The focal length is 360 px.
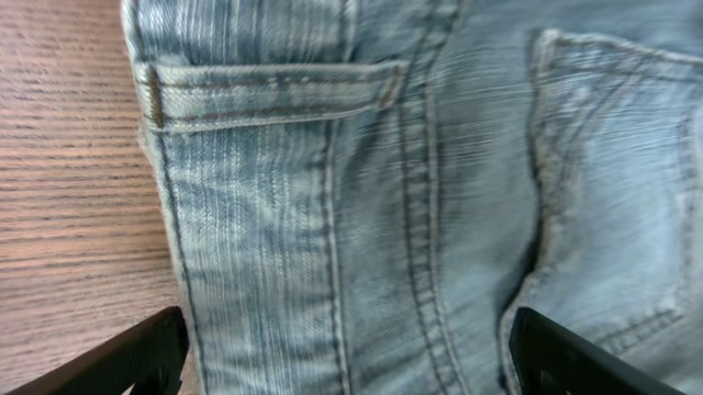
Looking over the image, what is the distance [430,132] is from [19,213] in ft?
0.42

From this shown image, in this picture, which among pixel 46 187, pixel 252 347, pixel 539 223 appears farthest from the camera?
pixel 539 223

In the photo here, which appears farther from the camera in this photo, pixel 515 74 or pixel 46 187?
pixel 515 74

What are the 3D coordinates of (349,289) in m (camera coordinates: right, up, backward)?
(-0.001, -0.033, -0.130)

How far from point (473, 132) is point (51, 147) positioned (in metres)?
0.14

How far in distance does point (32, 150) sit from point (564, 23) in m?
0.18

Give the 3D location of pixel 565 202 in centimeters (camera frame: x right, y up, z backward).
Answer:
(9.3, -0.2, -15.5)

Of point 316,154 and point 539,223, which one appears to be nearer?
point 316,154

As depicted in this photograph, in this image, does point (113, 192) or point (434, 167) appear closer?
point (113, 192)

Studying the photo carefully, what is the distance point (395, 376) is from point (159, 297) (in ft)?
0.31

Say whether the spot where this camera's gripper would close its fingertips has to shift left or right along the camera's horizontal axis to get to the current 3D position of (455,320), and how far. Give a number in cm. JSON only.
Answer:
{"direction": "right", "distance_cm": 4.4}

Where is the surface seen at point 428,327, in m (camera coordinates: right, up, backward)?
(0.031, -0.053, -0.146)

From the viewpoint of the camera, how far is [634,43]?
0.15 metres

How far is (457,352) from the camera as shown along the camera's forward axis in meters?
0.15

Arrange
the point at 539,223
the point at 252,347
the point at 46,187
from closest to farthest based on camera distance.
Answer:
the point at 46,187 < the point at 252,347 < the point at 539,223

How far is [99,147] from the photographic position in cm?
10.3

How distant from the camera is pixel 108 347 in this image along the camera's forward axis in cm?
6.9

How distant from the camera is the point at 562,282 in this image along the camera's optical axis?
0.17 meters

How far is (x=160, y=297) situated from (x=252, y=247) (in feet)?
0.12

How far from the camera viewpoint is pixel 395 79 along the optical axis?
0.12 meters

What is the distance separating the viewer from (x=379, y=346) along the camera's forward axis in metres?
0.14

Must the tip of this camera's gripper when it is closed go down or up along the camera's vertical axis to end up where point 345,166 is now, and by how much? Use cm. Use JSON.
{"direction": "up", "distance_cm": 4.5}

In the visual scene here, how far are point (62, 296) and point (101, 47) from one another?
0.08 meters

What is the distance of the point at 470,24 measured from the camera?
12.5 centimetres

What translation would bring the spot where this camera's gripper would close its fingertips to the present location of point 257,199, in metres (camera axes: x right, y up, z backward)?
(-0.029, 0.034, -0.017)

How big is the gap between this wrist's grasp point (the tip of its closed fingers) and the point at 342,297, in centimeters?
3.5

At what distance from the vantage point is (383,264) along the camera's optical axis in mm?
135
